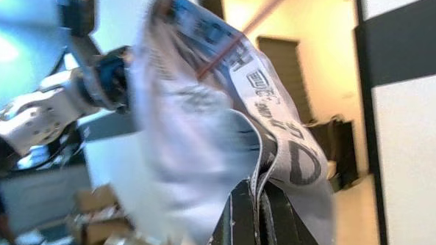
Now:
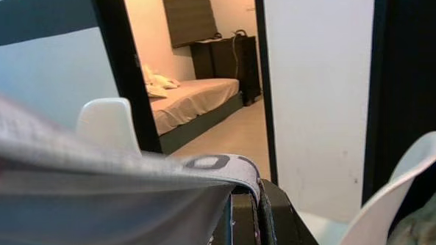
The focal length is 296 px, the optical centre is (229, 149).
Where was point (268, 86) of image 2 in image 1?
[379, 172]
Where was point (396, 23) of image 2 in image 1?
out of view
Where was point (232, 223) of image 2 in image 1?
on the gripper
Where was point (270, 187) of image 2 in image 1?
on the gripper
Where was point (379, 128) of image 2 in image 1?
out of view
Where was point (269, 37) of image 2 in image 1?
[378, 124]
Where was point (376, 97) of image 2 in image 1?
out of view
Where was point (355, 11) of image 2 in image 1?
out of view
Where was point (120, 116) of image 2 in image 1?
hidden
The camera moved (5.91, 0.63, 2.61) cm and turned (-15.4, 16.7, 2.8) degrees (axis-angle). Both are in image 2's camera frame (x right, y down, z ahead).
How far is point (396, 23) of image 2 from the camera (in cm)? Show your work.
Match in image 1: out of view, so can't triangulate
Depth by eye ≈ 86.1 cm
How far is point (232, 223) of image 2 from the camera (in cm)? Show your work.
Match in image 1: it moves with the camera, so can't triangulate
Depth by eye ≈ 7.8 cm
